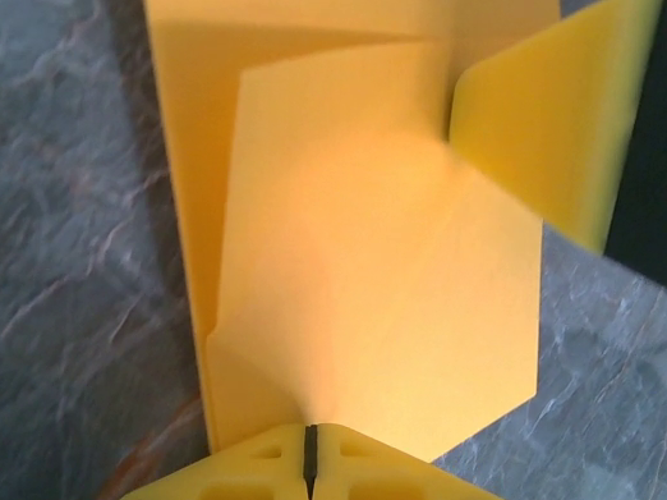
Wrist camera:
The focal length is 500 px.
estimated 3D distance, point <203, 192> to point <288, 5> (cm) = 3
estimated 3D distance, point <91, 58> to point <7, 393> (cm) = 4
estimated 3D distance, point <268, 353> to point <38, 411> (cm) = 4
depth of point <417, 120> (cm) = 10
